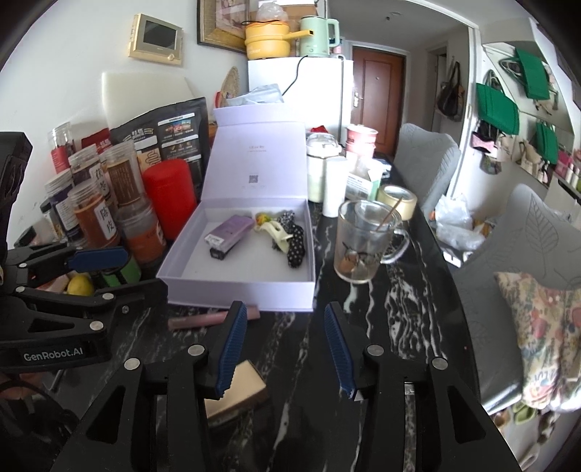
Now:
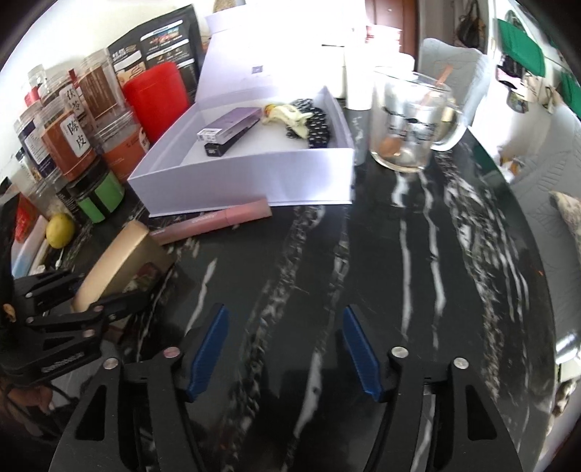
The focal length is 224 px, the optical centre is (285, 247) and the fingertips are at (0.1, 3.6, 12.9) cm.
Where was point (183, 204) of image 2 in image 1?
[196, 301]
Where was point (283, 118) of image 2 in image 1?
[270, 233]
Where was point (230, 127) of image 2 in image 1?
[230, 239]
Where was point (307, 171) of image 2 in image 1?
[284, 294]
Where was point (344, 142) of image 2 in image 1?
[311, 271]
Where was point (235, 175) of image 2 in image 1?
[237, 291]
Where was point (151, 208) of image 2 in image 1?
[170, 297]
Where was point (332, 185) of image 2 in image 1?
[300, 302]
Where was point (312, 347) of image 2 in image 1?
[284, 400]
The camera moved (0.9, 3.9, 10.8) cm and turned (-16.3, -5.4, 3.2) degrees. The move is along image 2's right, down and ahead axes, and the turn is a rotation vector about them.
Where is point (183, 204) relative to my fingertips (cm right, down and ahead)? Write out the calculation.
Same point in image 1: (196, 301)
Lens distortion: small
Without the rotation = (196, 301) rotated by (16.3, 5.4, -3.2) degrees = (223, 240)
Disparity in x = 223 - 183 = 40 px
Pixels from centre = 223 - 285 = -62 px
Depth = (focal length * move right - pixels from centre * move ahead) / disparity = (224 * 0.9 - (-62) * 10.8) / 40 = (201.6 - (-669.6)) / 40 = 871.2 / 40 = 21.8 cm
Right of the camera: about -10.8 cm
Down from the camera: about -4.6 cm
Offset = (right, down, depth) - fingertips = (-10.8, -4.6, 21.8) - (0.1, 3.6, 12.9) = (-10.9, -8.2, 8.9) cm
Between the fingers? no
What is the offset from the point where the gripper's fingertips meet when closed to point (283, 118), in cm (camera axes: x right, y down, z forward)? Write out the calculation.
Same point in image 1: (270, 233)
Lens distortion: too large to triangulate
Estimated depth: about 26.4 cm
Right of the camera: about -0.3 cm
Down from the camera: about -17.3 cm
Offset = (right, down, depth) - fingertips = (-0.3, -17.3, 26.4) - (0.1, 3.6, 12.9) = (-0.4, -20.9, 13.5) cm
Between the fingers? no
